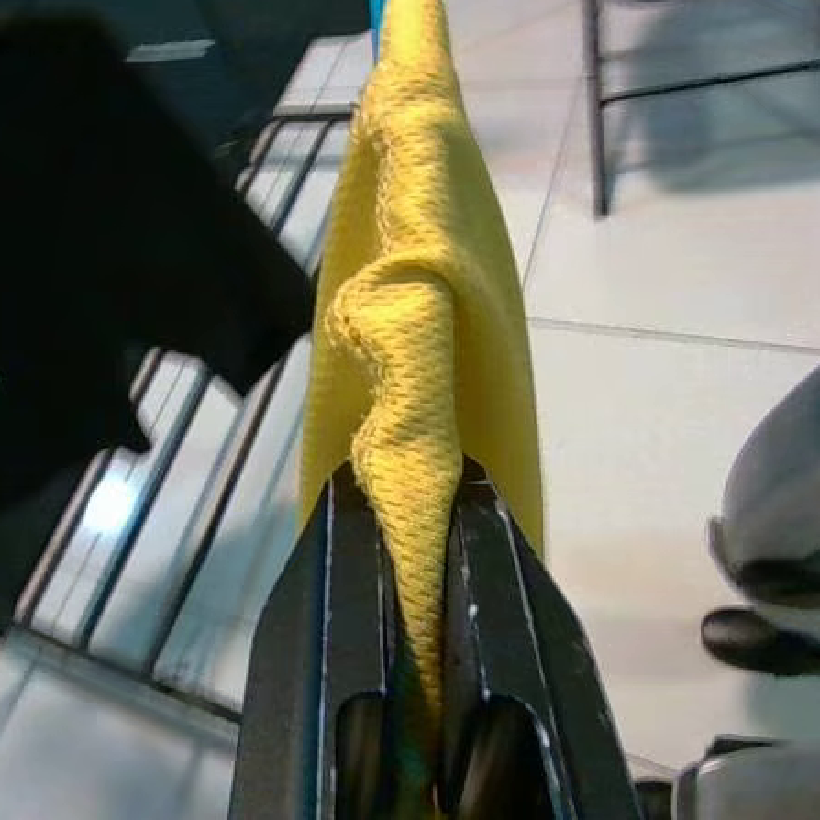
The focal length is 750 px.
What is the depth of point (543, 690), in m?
0.064
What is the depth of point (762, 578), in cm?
55.6
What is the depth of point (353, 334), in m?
0.093
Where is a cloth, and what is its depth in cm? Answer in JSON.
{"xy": [419, 338], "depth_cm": 8.7}
